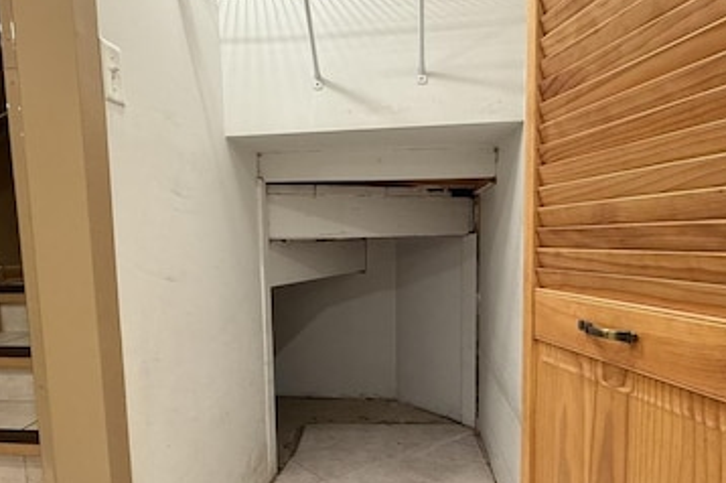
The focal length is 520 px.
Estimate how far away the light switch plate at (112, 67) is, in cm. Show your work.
Opposite edges: (109, 40), (116, 105)
Physical size ≈ 13.7 cm
Size in pixels = √((116 - 109)² + (105 - 40)²) = 65 px
Depth = focal length · physical size / size in pixels = 520 · 13.7 / 65 = 109.6 cm
